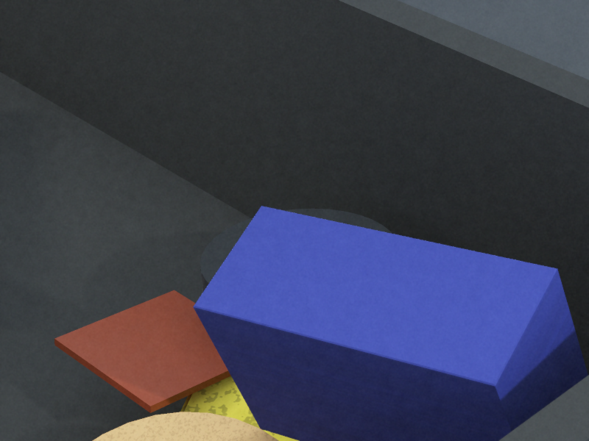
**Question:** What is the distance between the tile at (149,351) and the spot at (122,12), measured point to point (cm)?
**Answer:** ~18.8 cm

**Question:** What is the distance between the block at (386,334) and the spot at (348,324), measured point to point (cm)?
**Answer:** ~1.1 cm

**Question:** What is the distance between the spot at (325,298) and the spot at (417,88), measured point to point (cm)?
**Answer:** ~13.5 cm

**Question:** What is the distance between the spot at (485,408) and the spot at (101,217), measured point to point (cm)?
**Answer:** ~28.9 cm

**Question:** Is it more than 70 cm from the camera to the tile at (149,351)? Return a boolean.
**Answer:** false

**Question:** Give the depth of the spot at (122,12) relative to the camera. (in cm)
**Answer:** Somewhere near 64.8 cm.

